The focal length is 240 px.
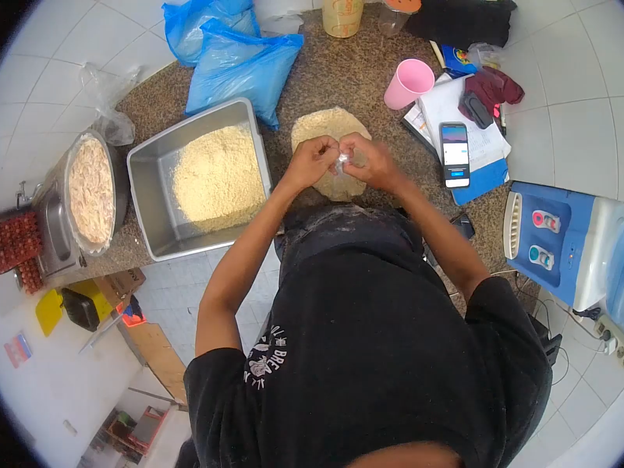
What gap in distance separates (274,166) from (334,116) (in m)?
0.20

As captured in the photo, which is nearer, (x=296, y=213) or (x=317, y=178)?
(x=317, y=178)

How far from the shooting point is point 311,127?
50.2 centimetres

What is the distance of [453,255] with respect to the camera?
380 mm

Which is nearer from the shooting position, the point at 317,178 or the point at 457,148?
the point at 317,178

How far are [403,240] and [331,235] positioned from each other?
0.13m

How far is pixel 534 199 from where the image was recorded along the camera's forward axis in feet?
1.42

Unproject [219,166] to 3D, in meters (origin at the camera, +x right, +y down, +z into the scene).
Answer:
(-0.233, -0.165, 0.552)

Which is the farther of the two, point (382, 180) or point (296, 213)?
point (296, 213)

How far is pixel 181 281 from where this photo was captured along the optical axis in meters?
1.67

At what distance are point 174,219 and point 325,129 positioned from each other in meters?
0.50

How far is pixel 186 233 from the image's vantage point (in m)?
0.64

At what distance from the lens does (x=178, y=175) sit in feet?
1.96

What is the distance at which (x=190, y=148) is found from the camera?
57.2cm

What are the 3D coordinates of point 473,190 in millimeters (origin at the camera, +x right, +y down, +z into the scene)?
(445, -120, 547)

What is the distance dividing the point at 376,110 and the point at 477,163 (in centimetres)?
30.7

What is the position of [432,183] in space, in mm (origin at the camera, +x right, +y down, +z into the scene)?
(316, -133, 567)

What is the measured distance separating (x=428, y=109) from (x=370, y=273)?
0.43 metres

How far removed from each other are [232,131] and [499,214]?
805 millimetres

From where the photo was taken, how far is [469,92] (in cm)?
42.7

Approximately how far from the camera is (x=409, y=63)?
0.34 m
